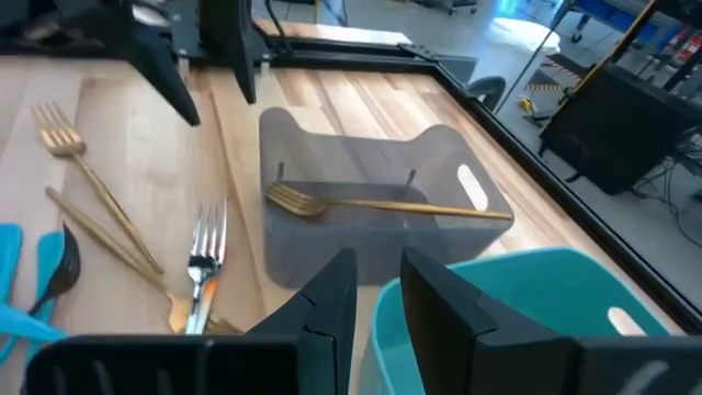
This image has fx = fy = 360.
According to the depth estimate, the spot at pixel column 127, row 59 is 20 cm from the camera.
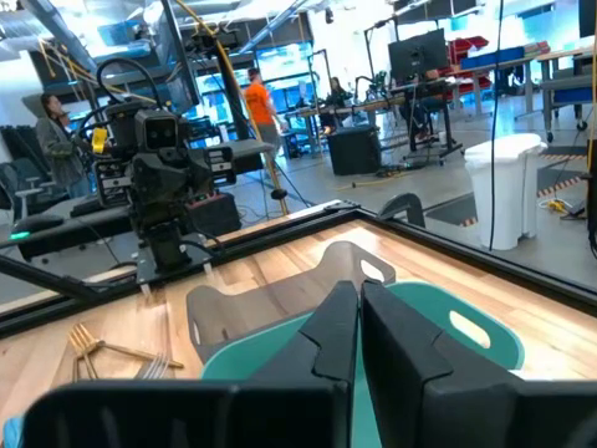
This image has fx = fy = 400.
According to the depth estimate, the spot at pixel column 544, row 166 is 357 cm from the camera.
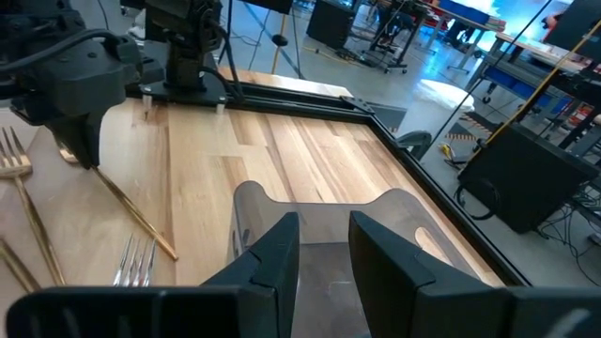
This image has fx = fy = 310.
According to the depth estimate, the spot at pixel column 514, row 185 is 202 cm from the camera.
